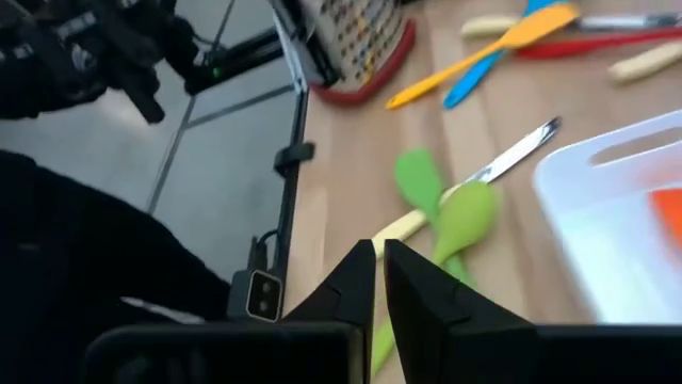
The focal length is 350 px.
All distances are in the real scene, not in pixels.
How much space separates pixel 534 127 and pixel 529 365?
1.074 ft

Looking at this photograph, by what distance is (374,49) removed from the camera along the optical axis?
41.8 centimetres

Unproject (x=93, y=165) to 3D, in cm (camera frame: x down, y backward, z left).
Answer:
(-20.1, -254.2, 186.1)

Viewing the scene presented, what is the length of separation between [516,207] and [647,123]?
0.333ft

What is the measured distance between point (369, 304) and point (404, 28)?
445mm

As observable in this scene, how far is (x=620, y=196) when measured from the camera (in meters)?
0.250

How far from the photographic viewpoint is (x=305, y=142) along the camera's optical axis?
1.445ft

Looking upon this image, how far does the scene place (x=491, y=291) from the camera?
26.2cm

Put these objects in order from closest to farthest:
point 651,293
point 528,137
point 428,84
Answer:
point 651,293 < point 528,137 < point 428,84

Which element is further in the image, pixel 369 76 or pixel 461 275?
pixel 369 76

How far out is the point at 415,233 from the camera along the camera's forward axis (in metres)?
0.313

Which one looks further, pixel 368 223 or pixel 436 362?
pixel 368 223

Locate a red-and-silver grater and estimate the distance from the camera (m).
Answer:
[358,43], 0.401 m

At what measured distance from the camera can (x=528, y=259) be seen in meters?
0.262

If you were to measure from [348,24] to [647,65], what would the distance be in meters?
0.281

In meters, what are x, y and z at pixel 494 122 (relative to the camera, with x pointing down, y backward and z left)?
(-0.069, -0.333, -0.148)

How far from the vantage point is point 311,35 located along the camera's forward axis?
378mm

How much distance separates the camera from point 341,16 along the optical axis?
0.376 meters
